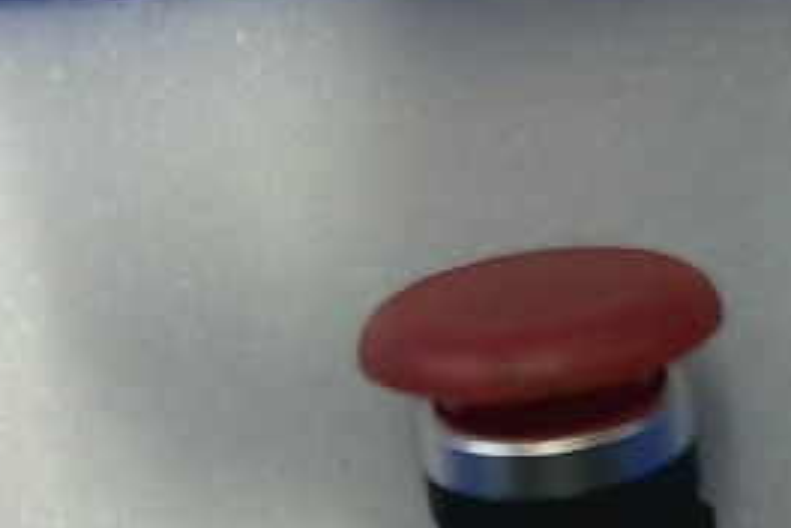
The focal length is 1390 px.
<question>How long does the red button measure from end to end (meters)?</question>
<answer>0.038m</answer>
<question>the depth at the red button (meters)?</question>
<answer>0.137m</answer>
